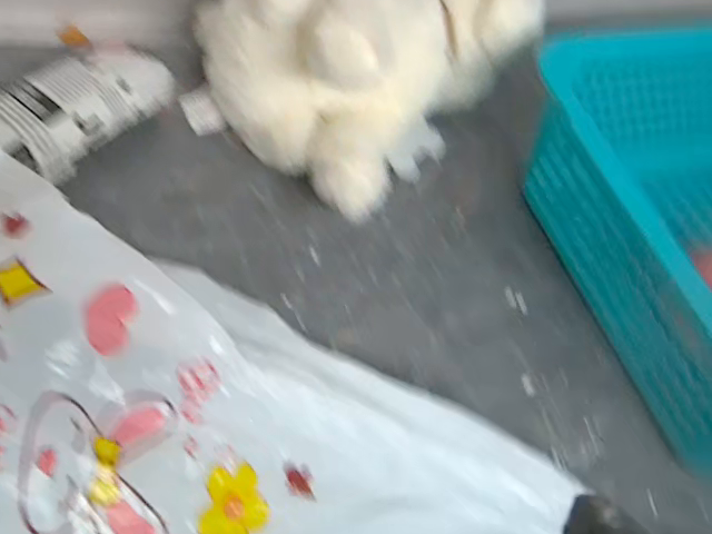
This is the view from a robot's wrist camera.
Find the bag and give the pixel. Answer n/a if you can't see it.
(109, 532)

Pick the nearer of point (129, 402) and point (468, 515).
point (129, 402)

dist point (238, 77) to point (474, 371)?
about 8.6 inches

